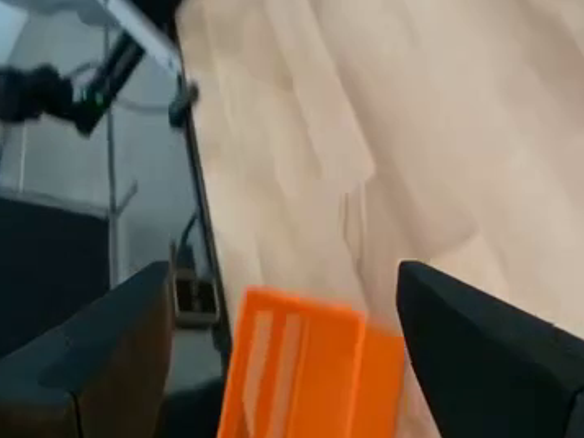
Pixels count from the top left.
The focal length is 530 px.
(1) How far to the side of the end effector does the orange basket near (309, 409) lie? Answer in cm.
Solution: right 3.8
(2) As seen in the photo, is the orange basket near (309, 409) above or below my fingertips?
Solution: below
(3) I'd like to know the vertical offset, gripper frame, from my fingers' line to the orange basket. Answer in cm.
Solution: down 22.7
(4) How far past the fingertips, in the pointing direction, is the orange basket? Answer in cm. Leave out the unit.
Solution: 20.6
